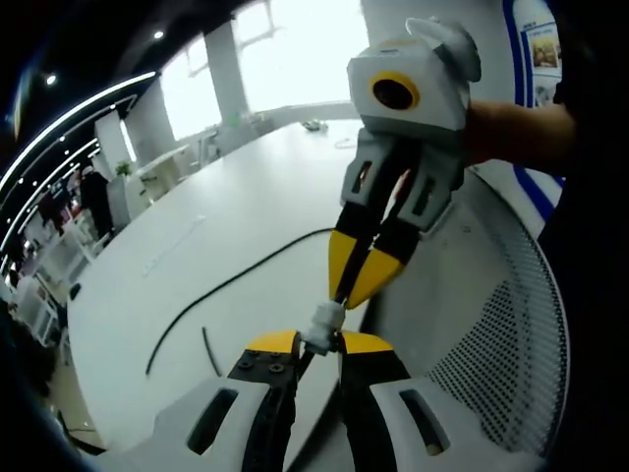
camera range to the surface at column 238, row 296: 36.6 centimetres
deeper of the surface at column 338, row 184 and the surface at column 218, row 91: The surface at column 218, row 91
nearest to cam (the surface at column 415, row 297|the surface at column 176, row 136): The surface at column 415, row 297
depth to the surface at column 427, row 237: 41.6 centimetres
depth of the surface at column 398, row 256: 11.9 centimetres
